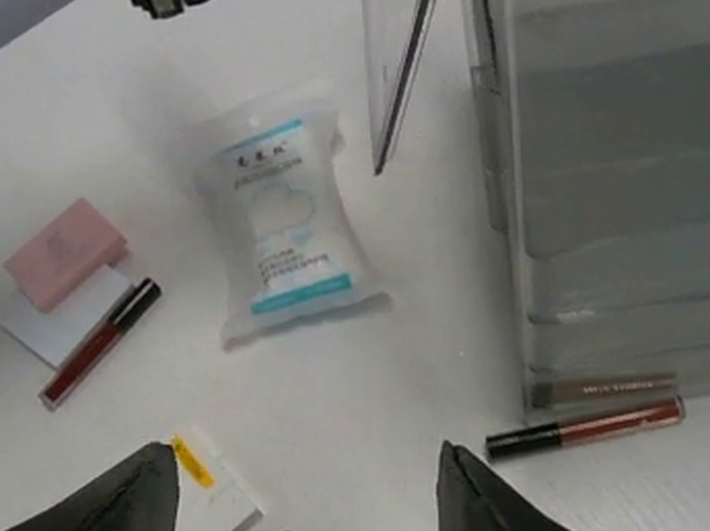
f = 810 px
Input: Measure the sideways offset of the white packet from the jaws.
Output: Left by 2.2cm
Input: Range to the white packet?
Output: Approx. 47.9cm
